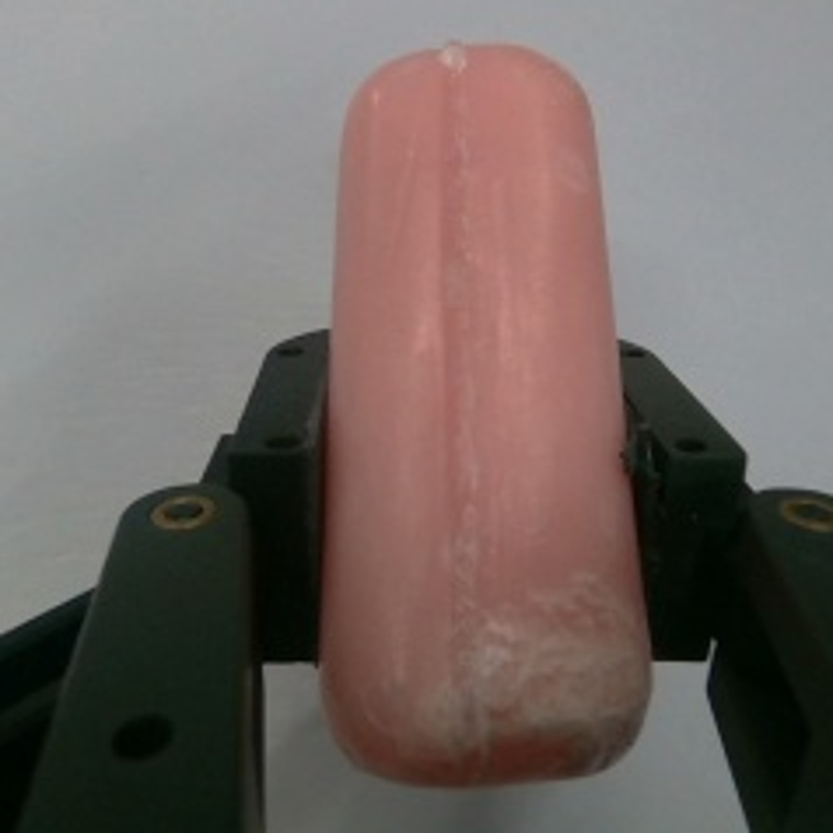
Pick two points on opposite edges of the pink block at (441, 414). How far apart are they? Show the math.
Real size ≈ 3.2 cm
Endpoints: (330, 414), (621, 414)
Apparent size = 621 - 330 = 291 px
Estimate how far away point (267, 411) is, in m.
0.088
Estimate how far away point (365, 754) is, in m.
0.074
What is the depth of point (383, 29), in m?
0.181
